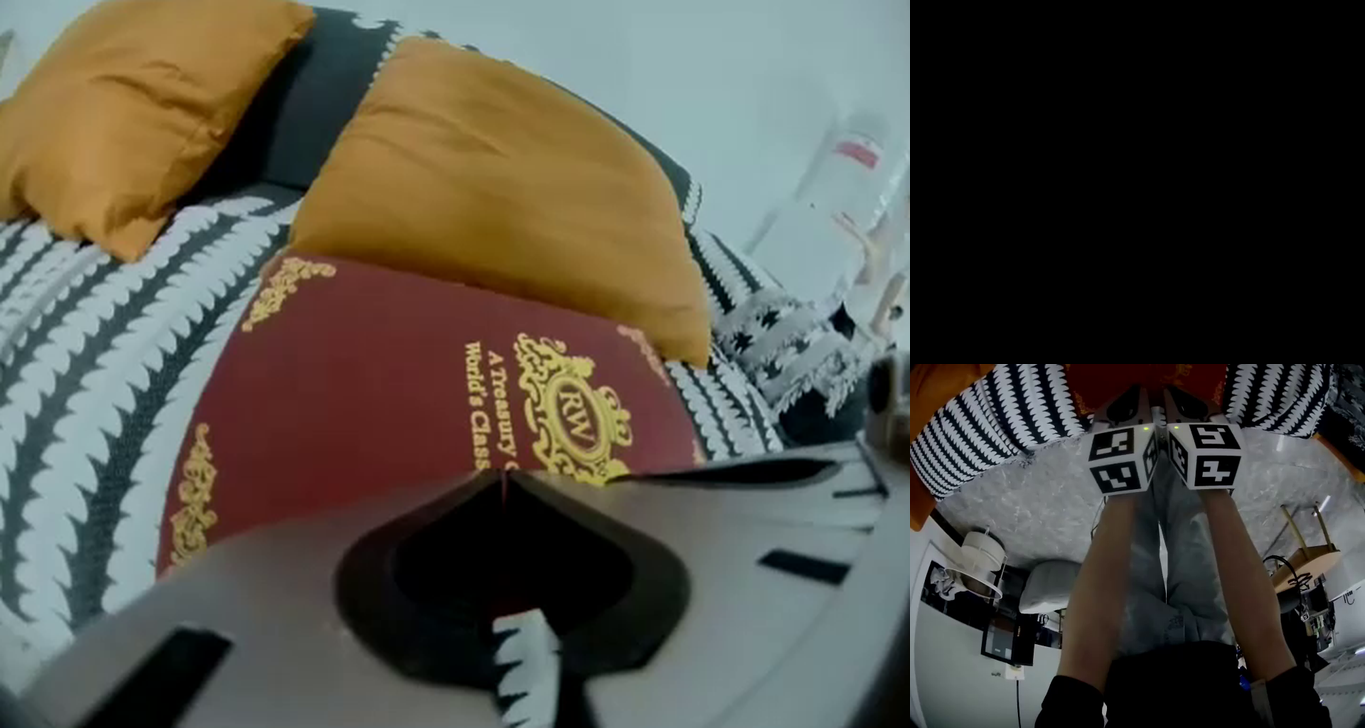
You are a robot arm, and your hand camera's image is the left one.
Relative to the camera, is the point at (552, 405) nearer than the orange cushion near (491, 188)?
yes
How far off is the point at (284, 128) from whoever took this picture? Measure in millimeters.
About 303 millimeters.
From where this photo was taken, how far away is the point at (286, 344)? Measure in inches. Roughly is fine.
Roughly 5 inches.
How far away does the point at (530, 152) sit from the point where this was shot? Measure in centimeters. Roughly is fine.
That's 22 centimeters.
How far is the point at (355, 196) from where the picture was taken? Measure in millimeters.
The depth is 179 millimeters.
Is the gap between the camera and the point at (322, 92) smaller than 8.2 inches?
no
